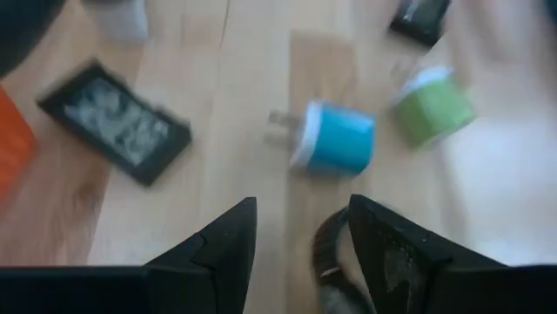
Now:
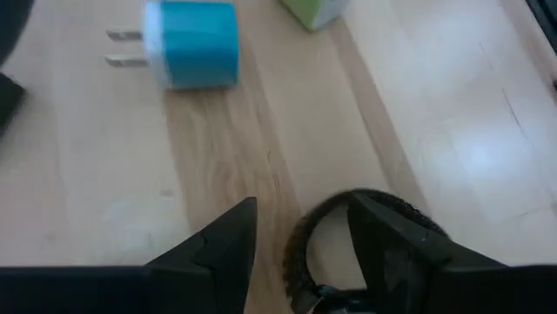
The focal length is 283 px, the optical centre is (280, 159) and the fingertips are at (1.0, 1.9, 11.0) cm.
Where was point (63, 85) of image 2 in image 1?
[221, 143]
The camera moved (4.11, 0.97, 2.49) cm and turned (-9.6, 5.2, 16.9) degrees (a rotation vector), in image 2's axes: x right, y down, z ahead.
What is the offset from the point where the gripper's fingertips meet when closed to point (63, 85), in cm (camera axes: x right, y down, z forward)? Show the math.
In image 1: (221, 143)
Lens distortion: small
With the camera's turn undone = (221, 143) rotated by (9.6, -5.2, -16.9) degrees = (183, 117)
Shift in x = 183 - 63 = 120 px
Pixels from centre = 183 - 280 = -97 px
Depth = (focal length * move right - pixels from centre * move ahead) / shift = (283 * 4.11 - (-97) * 2.49) / 120 = (1163.13 - (-241.53)) / 120 = 1404.66 / 120 = 11.7 cm
Right of the camera = (x - centre x) * depth / focal length = (63 - 280) * 11.7 / 283 = -9.0 cm
Down from the camera = (y - centre y) * depth / focal length = (85 - 159) * 11.7 / 283 = -3.1 cm
From the fingertips = (right, down, depth) - fingertips = (-9.0, -3.1, 11.7) - (1.0, 1.9, 11.0) = (-10.0, -5.0, 0.7) cm
Between the fingers? no
